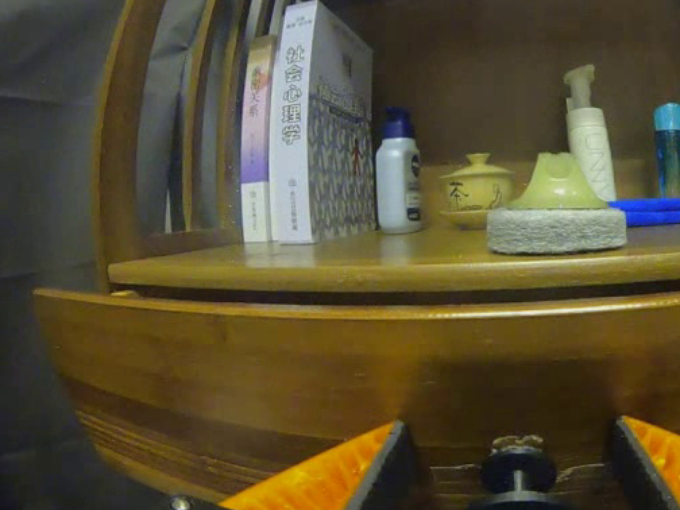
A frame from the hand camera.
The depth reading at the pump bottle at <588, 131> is 42.6 centimetres.
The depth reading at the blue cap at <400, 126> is 47.7 centimetres.
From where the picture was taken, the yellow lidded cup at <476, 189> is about 45.1 centimetres away.
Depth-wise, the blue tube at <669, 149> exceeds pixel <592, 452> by 26.4 centimetres.
